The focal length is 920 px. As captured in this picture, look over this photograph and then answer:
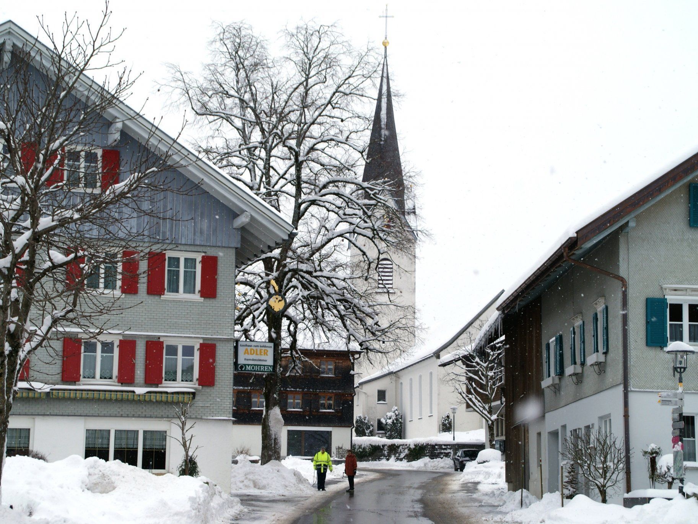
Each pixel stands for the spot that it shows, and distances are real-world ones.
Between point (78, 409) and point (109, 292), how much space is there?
3.05 metres

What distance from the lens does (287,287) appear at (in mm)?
31203

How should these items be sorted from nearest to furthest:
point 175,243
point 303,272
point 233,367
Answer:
point 175,243 → point 233,367 → point 303,272

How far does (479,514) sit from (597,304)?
5906 millimetres

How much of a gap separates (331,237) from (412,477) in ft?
56.9

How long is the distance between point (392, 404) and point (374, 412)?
5.53 ft

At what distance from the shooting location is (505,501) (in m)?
26.0

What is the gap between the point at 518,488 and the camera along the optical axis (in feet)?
96.3

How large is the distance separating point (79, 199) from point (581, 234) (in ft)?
43.5

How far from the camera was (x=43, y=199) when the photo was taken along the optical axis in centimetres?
1881

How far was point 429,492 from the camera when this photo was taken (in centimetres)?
3177

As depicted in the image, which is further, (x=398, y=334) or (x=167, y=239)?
(x=398, y=334)

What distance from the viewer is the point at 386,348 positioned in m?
33.7

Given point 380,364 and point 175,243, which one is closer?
point 175,243

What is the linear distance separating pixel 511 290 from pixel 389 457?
4146cm

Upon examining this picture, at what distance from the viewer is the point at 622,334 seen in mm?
18141

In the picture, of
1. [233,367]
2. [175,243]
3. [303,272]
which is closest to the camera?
[175,243]

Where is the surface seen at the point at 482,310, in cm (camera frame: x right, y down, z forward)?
(933, 339, 6419)

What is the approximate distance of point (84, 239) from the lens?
40.7 feet

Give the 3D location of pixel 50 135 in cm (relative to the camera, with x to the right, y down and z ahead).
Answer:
(-383, -163, 1183)

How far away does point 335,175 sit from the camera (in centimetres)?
3148

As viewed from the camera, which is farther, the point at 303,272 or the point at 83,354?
the point at 303,272

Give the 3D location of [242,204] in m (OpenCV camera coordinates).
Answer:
(-2.83, -1.51, 24.47)
